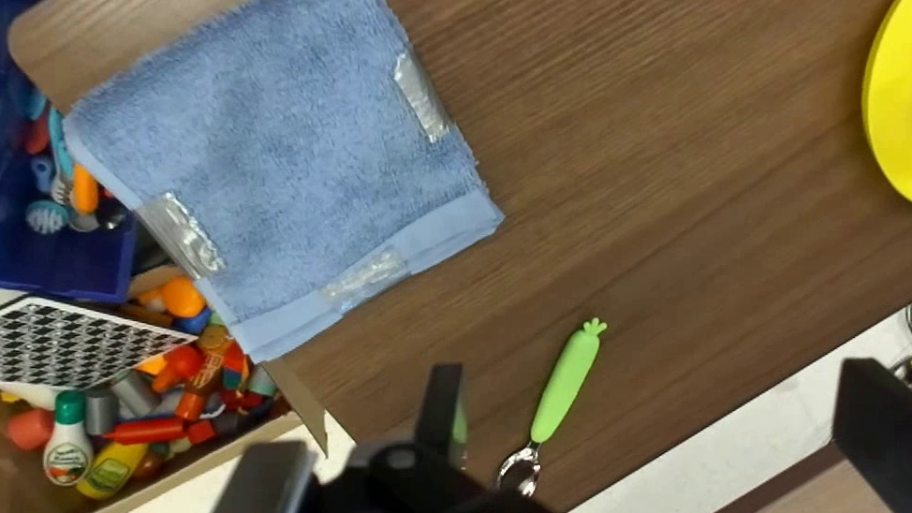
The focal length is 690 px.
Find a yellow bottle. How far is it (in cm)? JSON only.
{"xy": [110, 471], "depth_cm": 102.7}
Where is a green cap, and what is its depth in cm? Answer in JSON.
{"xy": [69, 406], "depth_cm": 97.2}
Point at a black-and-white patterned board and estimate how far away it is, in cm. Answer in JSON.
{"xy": [57, 342], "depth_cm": 83.3}
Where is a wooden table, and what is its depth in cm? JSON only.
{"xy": [684, 203], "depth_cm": 43.8}
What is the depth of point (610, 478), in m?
0.512
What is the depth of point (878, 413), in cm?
13.9
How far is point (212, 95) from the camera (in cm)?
33.9
